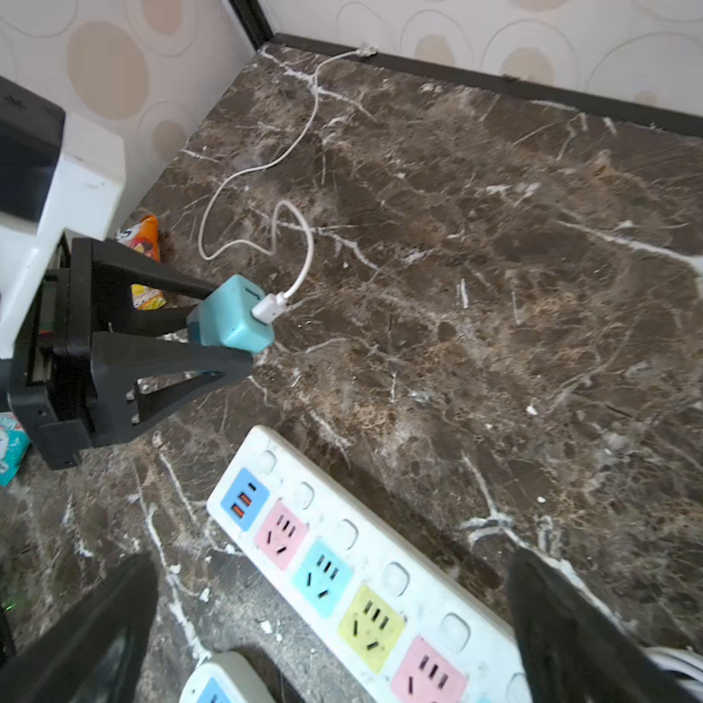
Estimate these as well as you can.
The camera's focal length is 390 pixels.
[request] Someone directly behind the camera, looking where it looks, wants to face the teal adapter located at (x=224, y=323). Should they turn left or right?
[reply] left
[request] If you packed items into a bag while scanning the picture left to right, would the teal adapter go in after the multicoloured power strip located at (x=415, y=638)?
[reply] no
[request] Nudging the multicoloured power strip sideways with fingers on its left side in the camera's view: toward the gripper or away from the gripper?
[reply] away from the gripper
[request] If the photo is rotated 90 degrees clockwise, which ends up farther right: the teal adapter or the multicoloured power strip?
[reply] the teal adapter
